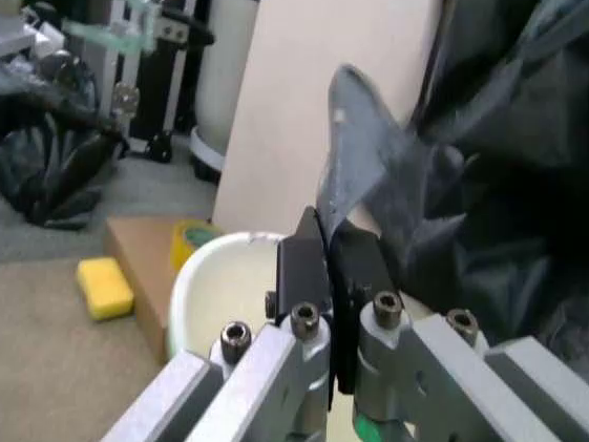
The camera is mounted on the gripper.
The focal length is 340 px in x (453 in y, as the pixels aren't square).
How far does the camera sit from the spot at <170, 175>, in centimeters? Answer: 121.3
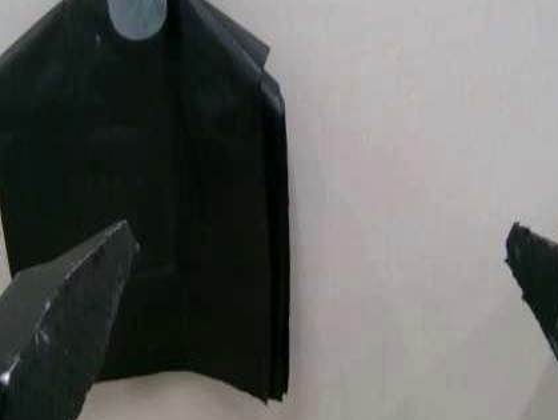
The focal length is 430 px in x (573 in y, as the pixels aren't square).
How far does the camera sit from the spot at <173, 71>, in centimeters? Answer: 44.1
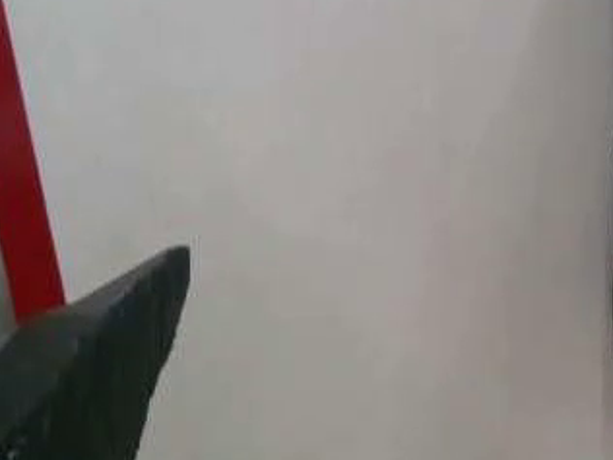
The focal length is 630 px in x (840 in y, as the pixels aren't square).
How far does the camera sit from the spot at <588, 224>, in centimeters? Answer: 44.8
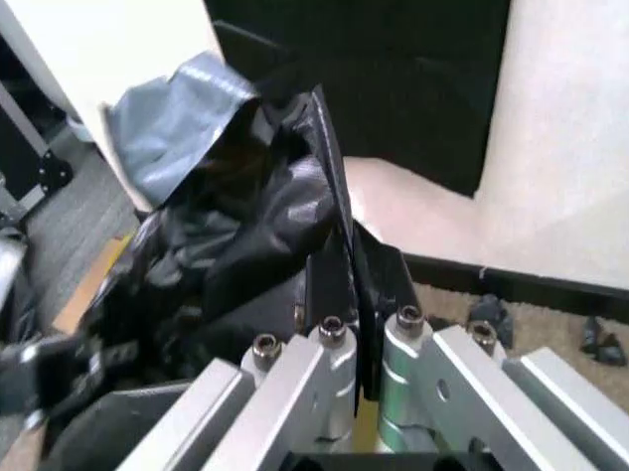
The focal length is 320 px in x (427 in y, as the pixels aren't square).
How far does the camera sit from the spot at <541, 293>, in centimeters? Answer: 49.9
